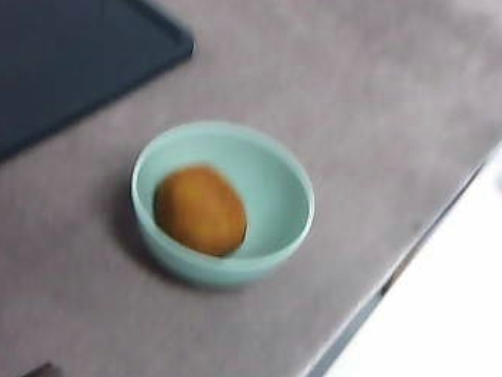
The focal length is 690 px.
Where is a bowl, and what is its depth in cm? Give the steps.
Location: (272, 182)
Endpoints: (139, 222), (308, 180)
Span in pixels = √((308 − 139)² + (222 − 180)²) = 174 px
Actual span ≈ 12.1 cm
Distance = focal length × actual span / span in pixels = 690 × 12.1 / 174 = 48.0 cm
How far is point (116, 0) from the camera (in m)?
0.63
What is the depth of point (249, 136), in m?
0.50
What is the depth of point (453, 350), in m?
0.50
